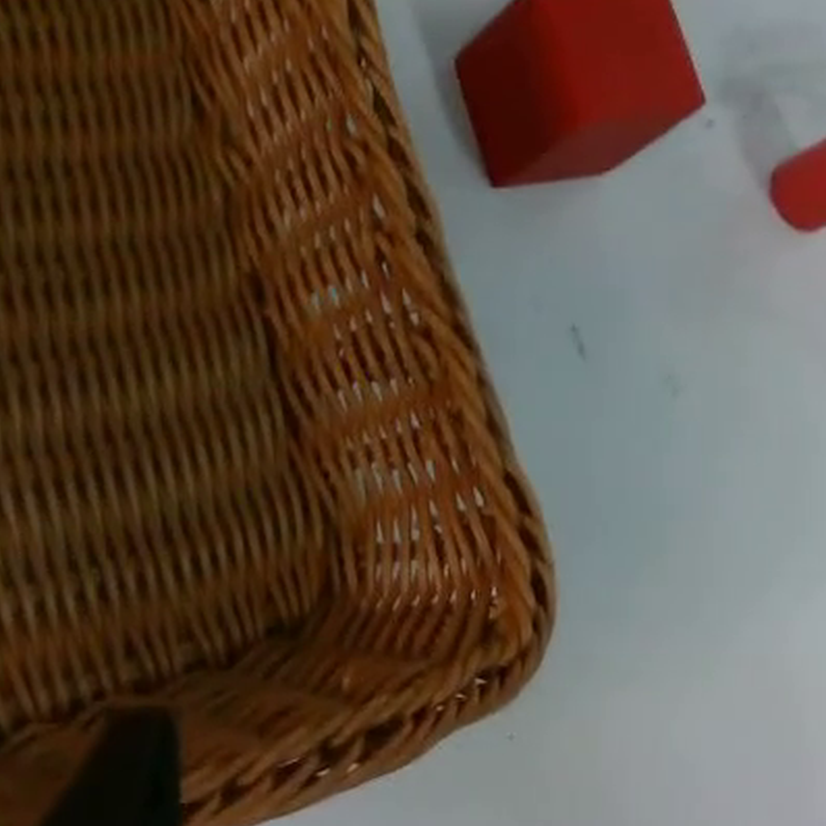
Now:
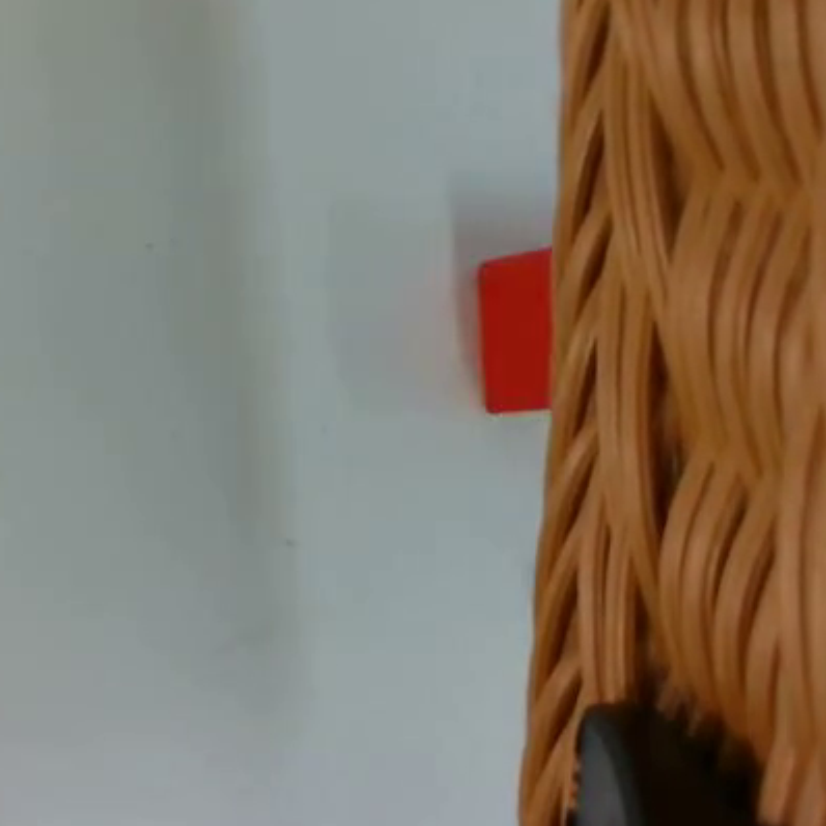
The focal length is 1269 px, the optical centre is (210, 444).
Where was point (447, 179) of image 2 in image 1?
out of view
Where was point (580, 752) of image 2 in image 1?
on the gripper
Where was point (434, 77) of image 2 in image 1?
out of view
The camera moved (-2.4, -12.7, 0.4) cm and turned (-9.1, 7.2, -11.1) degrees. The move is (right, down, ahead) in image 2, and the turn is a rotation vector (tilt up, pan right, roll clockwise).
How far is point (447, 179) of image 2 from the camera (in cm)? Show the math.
In image 1: out of view, so can't triangulate
Depth by eye ≈ 40.2 cm
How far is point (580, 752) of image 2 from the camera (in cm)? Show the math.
In image 1: it moves with the camera, so can't triangulate
Depth by eye ≈ 12.8 cm
